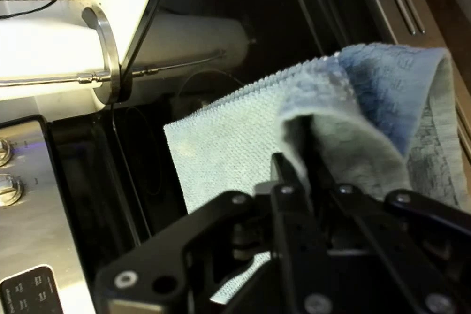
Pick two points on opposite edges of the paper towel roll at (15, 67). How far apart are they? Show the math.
True span ≈ 12.1 cm
Opposite edges: (10, 20), (19, 97)
Span in pixels = √((19 - 10)² + (97 - 20)²) = 78 px
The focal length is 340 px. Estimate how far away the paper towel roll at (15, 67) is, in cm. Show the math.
Distance = focal length · true span / span in pixels = 340 · 12.1 / 78 = 52.7 cm
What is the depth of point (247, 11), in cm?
27.5
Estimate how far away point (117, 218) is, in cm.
65.8
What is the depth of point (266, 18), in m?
0.258
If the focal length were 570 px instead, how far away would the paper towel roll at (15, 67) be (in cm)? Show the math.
Distance = focal length · true span / span in pixels = 570 · 12.1 / 78 = 88.4 cm
